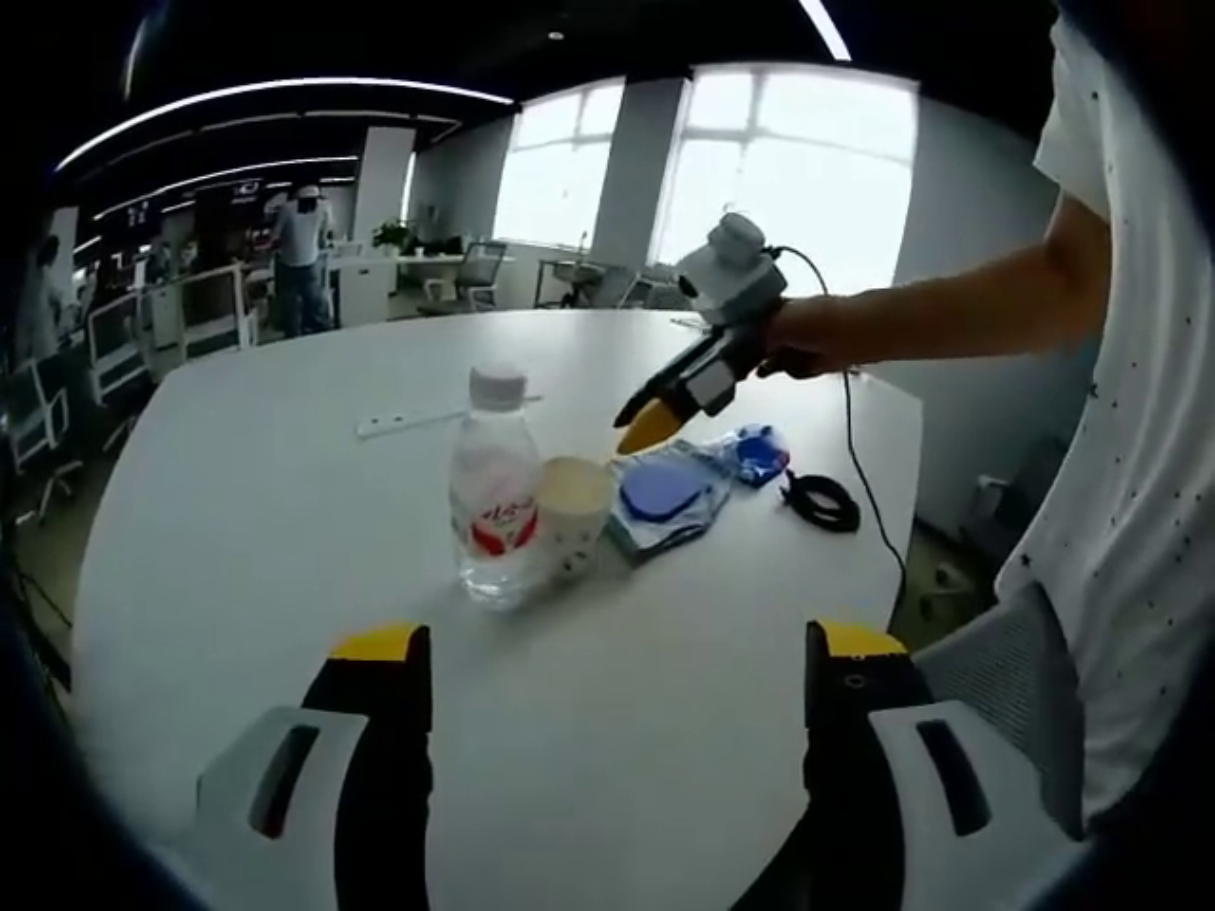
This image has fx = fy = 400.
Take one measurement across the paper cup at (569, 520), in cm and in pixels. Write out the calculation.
Real size ≈ 8.9 cm
Opposite edges: (558, 572), (583, 459)
Size in pixels = sqrt((583 - 558)^2 + (572 - 459)^2) = 116 px
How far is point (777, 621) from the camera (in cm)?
30.4
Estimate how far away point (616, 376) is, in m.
0.776
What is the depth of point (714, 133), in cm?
211.7
